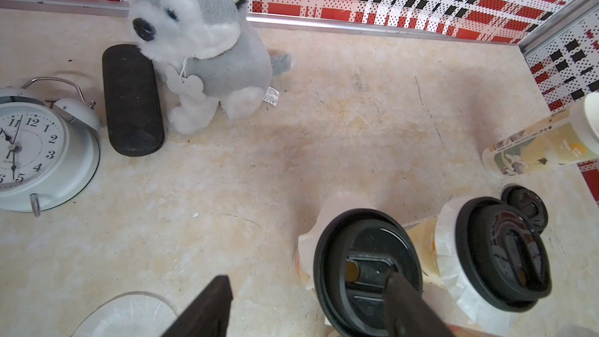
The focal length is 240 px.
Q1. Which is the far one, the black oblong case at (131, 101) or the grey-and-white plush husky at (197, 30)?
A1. the black oblong case

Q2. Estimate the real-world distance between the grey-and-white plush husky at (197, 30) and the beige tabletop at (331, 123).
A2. 25.4 cm

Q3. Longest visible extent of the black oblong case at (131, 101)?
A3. 15.9 cm

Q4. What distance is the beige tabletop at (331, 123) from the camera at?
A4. 42.5 cm

